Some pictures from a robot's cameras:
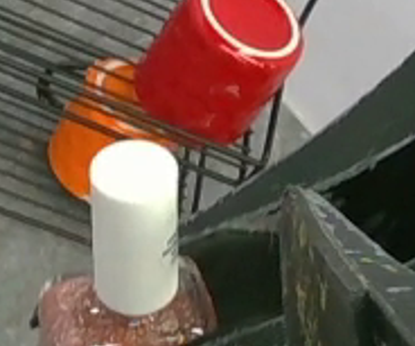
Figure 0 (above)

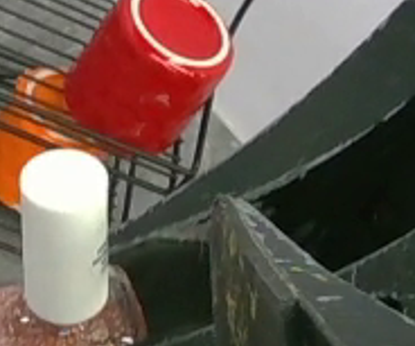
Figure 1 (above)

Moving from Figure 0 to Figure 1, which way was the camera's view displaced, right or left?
right
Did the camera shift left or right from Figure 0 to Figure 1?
right
